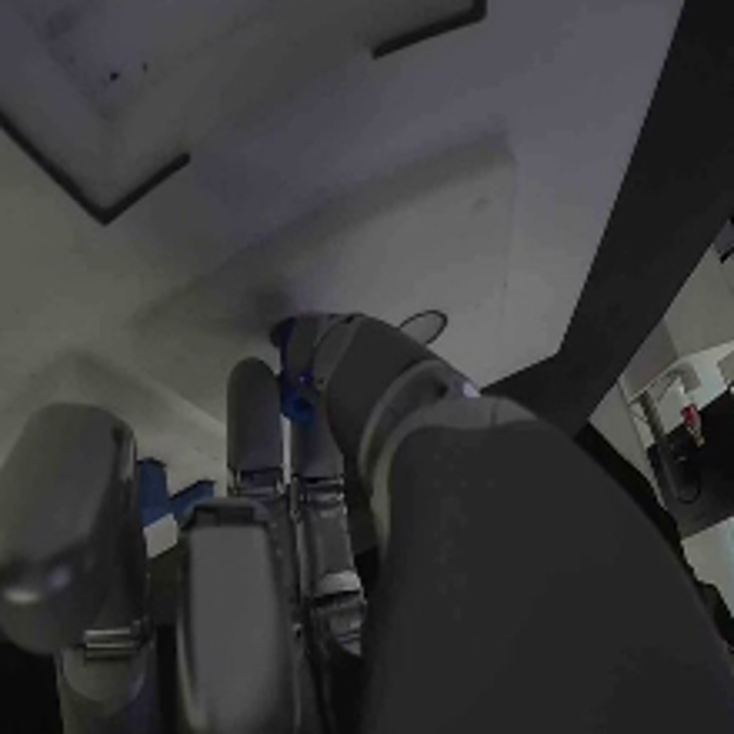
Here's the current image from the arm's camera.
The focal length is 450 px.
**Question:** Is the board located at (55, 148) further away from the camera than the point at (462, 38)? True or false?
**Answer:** false

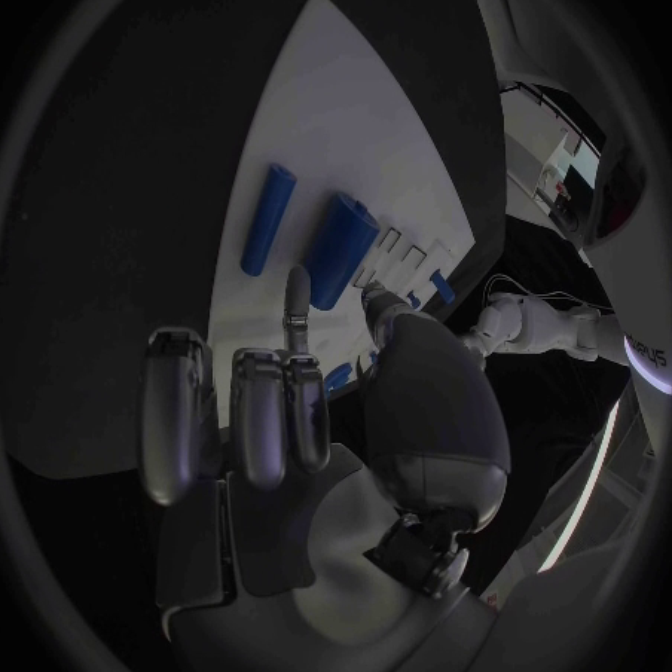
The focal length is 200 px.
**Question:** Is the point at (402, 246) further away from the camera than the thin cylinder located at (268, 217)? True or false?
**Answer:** true

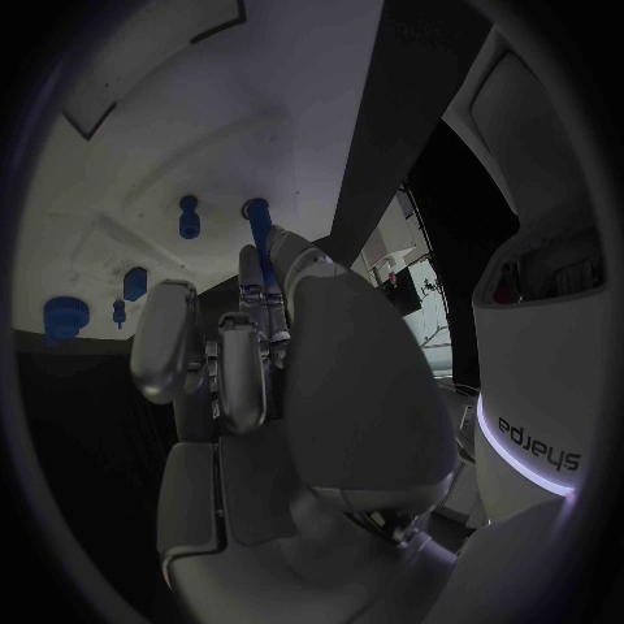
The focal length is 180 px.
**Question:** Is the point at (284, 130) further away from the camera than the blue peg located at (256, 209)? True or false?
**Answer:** false

